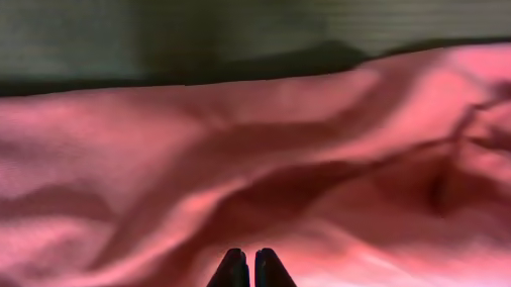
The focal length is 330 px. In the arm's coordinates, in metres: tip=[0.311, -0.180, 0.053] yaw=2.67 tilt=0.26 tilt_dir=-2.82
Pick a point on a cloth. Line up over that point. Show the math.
Cloth: pixel (383, 169)
Going straight down, the gripper lands at: (229, 199)
Offset right in the picture: about 0.073 m
Offset up in the picture: about 0.008 m
Picture right, in the arm's axes = (cos(yaw), sin(yaw)) = (cos(2.67), sin(2.67)) = (-0.891, 0.454)
Picture up, in the arm's axes = (-sin(yaw), cos(yaw)) = (-0.454, -0.891)
Move = offset right * picture right + offset up * picture up = 0.073 * (-0.891, 0.454) + 0.008 * (-0.454, -0.891) = (-0.069, 0.026) m
New position = tip + move = (0.311, -0.180) + (-0.069, 0.026) = (0.242, -0.154) m
Length of the move = sqrt((-0.069)^2 + 0.026^2) = 0.074 m
Already lined up (within 0.02 m)? 0.074 >= 0.02, so no
